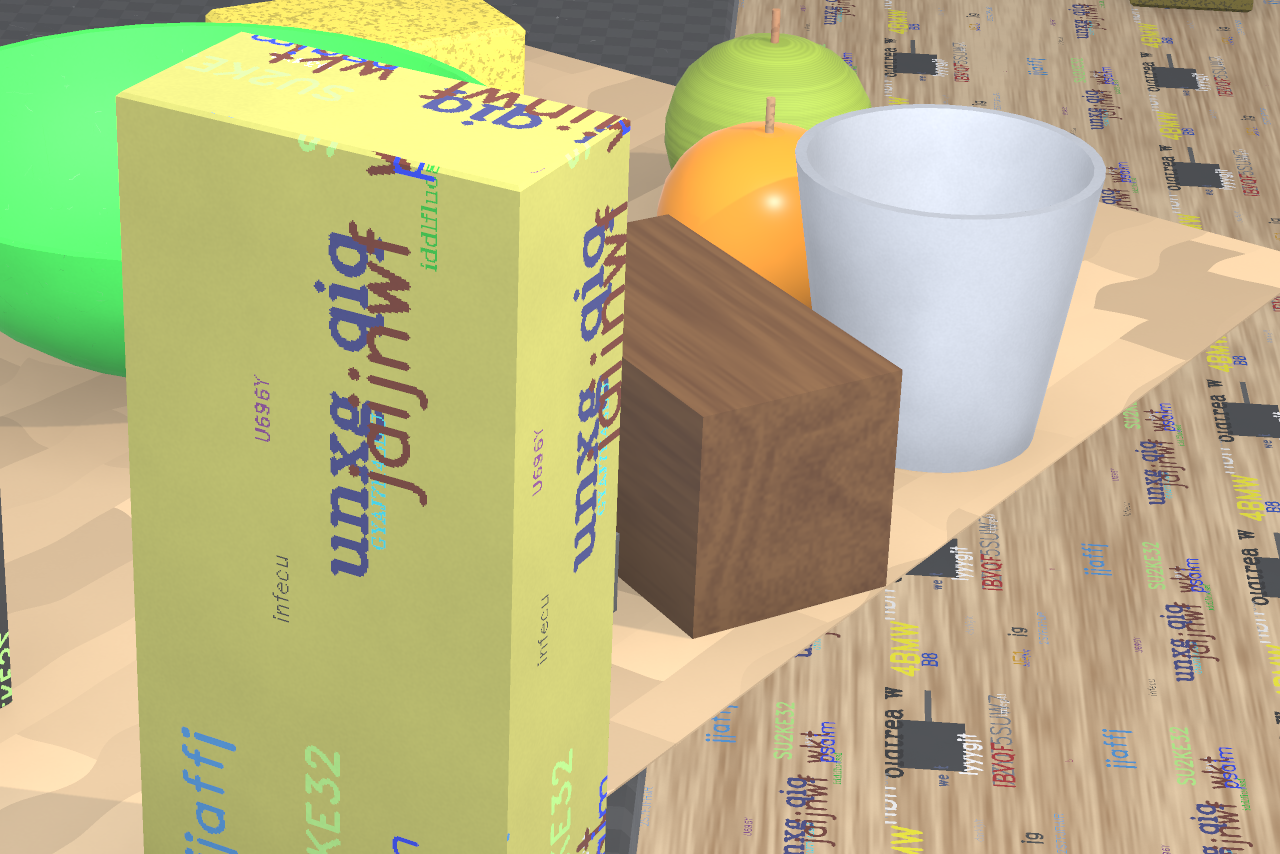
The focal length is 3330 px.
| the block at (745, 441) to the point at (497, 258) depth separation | 19.6cm |
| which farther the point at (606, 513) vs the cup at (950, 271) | The cup at (950, 271) |
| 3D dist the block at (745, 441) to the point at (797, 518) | 2.9cm |
